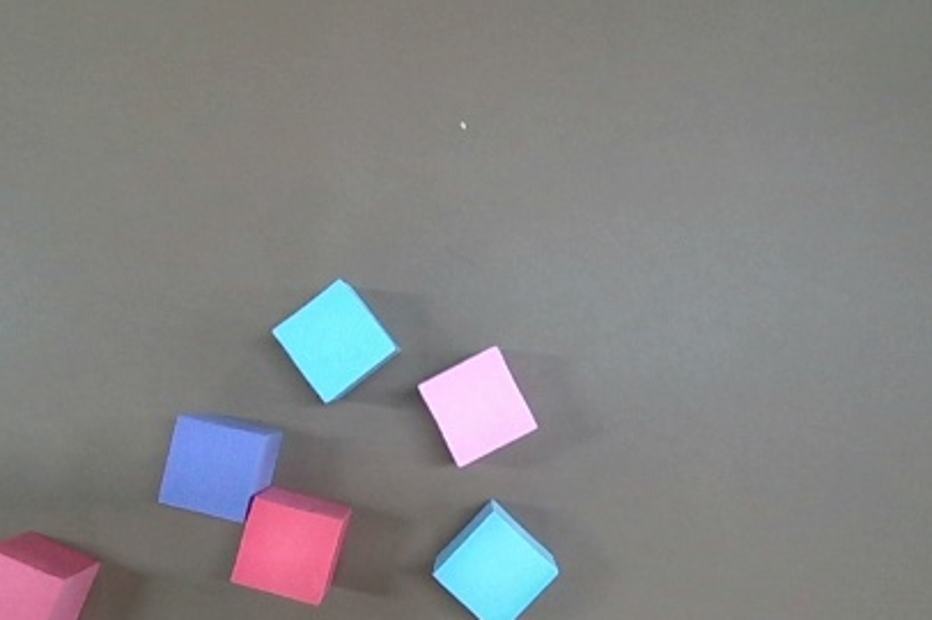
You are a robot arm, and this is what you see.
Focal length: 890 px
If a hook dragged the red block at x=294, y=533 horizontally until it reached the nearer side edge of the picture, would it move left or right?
left
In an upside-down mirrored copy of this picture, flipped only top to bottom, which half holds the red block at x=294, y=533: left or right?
left
